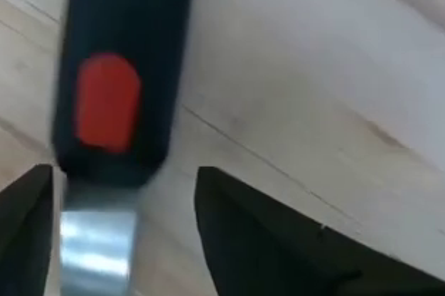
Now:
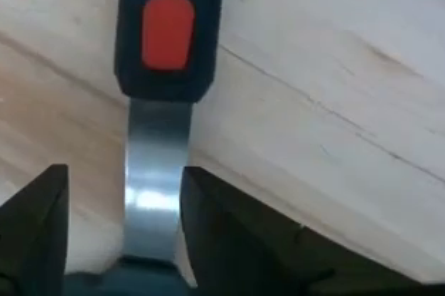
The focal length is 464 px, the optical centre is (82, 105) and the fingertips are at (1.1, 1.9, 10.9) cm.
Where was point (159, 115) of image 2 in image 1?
[99, 193]
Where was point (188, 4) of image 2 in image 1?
[132, 72]
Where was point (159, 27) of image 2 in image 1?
[97, 97]
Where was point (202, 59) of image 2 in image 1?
[151, 134]
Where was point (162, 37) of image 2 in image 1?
[100, 109]
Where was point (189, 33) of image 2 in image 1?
[133, 106]
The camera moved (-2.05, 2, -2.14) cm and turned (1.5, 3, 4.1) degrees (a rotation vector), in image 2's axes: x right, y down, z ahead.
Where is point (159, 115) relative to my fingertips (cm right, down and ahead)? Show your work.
Same point in image 1: (99, 193)
Lens distortion: small
With the camera's turn undone = (99, 193) rotated by (-1.5, -3, -4.1) degrees = (81, 205)
Shift in y = 205 - 115 = 90 px
Pixels from centre = 205 - 105 = 100 px
Depth = (focal length × move down - pixels from centre × move ahead) / shift = (464 × 2 - 100 × (-2.14)) / 90 = (928 - (-214)) / 90 = 1142 / 90 = 12.7 cm
Right of the camera = (x - centre x) × depth / focal length = (159 - 82) × 12.7 / 464 = 2.1 cm
Down from the camera = (y - centre y) × depth / focal length = (115 - 105) × 12.7 / 464 = 0.3 cm
Offset = (right, down, depth) - fingertips = (2.1, 0.3, 12.7) - (1.1, 1.9, 10.9) = (1.0, -1.6, 1.8) cm
Between the fingers? no
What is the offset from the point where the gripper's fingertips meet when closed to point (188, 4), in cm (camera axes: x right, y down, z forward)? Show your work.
Same point in image 1: (132, 72)
Lens distortion: small
With the camera's turn undone = (132, 72) rotated by (-1.5, -3, -4.1) degrees = (105, 82)
Shift in x = 105 - 188 = -83 px
Pixels from centre = 105 - 82 = 23 px
Depth = (focal length × move right - pixels from centre × move ahead) / shift = (464 × (-2.05) - 23 × (-2.14)) / (-83) = (-951.2 - (-49.22)) / (-83) = -901.98 / (-83) = 10.9 cm
Right of the camera = (x - centre x) × depth / focal length = (188 - 82) × 10.9 / 464 = 2.5 cm
Down from the camera = (y - centre y) × depth / focal length = (4 - 105) × 10.9 / 464 = -2.4 cm
Offset = (right, down, depth) - fingertips = (2.5, -2.4, 10.9) - (1.1, 1.9, 10.9) = (1.4, -4.3, 0.0) cm
Between the fingers? no
